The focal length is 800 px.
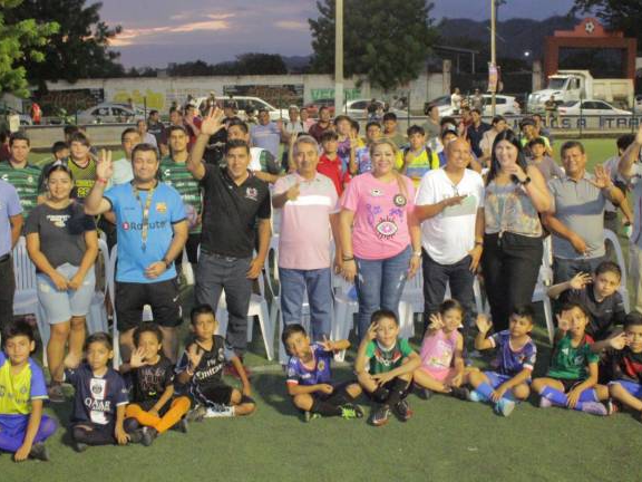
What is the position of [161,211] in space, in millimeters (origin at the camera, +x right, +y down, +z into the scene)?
(-1055, -195, 5257)

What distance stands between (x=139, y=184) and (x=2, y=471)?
1947 mm

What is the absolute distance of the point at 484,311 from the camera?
682cm

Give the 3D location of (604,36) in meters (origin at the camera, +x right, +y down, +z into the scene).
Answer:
(16.85, -12.15, 47.45)

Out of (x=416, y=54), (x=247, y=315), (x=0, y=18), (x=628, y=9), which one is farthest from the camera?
(x=628, y=9)

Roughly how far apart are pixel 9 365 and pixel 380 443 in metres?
2.21

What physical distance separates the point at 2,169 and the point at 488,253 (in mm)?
4045

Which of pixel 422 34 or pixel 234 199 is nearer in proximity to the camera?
pixel 234 199

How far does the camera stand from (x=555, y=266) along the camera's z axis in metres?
6.21

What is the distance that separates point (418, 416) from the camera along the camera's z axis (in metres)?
5.01

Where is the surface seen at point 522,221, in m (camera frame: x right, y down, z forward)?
(1.43, -0.14, 5.69)

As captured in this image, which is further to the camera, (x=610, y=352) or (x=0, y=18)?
(x=0, y=18)

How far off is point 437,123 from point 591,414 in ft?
24.0

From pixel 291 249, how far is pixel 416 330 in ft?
5.62

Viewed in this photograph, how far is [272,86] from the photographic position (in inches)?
1743

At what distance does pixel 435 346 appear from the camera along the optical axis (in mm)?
5437

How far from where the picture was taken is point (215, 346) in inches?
202

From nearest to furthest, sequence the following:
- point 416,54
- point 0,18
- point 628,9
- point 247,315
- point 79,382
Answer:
1. point 79,382
2. point 247,315
3. point 0,18
4. point 416,54
5. point 628,9

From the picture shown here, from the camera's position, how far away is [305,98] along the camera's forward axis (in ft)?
146

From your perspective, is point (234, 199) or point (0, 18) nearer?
point (234, 199)

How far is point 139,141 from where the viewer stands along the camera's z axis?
325 inches

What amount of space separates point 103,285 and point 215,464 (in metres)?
2.60

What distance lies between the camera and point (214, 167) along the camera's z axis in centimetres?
549
